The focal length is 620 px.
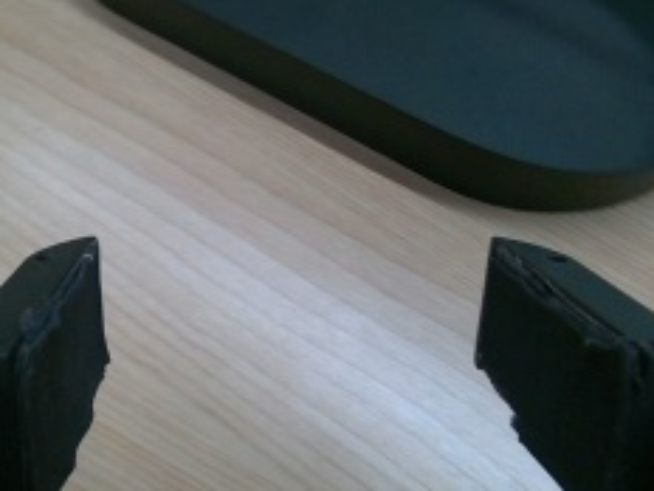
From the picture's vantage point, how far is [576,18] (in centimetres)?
26.3

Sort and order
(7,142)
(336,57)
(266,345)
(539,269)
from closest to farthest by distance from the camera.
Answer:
1. (539,269)
2. (266,345)
3. (7,142)
4. (336,57)

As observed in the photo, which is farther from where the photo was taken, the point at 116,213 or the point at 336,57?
the point at 336,57

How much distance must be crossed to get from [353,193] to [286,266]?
0.123 ft

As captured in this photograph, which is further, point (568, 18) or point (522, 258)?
point (568, 18)

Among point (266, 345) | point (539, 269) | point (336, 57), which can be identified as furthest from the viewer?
point (336, 57)

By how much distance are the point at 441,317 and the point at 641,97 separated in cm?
12.0

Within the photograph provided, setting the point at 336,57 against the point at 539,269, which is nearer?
the point at 539,269

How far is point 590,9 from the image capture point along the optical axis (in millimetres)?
265

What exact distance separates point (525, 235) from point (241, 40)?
0.122 metres

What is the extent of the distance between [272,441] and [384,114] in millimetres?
113

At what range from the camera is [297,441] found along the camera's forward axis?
0.619 ft

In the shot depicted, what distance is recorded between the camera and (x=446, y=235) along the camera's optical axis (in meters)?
0.220

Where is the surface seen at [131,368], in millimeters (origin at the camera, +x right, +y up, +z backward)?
(-64, -40, -192)

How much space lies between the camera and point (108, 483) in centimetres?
17.8

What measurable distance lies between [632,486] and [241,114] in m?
0.188

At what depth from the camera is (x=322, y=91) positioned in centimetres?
21.9

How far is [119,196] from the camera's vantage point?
0.215m

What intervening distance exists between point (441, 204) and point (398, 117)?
3.6 cm

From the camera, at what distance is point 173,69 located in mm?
239

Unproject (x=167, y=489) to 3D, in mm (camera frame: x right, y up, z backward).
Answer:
(-48, -73, -179)

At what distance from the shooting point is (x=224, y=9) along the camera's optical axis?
252 mm

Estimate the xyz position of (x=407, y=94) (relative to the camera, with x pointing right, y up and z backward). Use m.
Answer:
(0.030, 0.058, -0.242)
